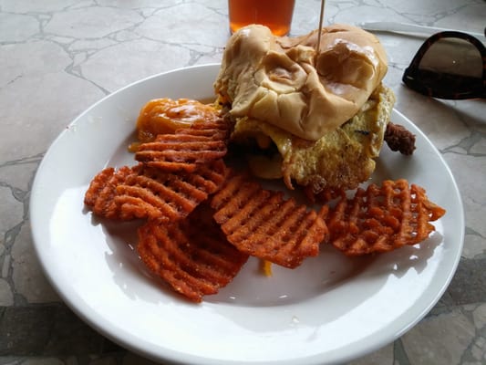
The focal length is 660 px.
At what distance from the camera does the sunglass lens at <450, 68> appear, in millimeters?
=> 550
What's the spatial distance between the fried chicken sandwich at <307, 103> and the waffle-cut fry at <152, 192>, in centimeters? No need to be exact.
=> 10
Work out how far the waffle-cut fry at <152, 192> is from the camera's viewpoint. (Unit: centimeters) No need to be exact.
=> 37
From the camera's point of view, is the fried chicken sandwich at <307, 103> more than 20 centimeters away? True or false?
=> True.
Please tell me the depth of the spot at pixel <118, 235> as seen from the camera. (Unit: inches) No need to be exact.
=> 15
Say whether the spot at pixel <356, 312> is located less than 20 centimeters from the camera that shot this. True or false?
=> False.
